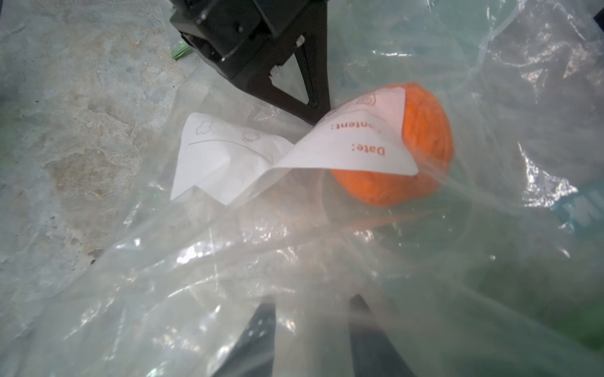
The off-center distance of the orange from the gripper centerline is 5.5 centimeters right.
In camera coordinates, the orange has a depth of 10.0 centimeters.
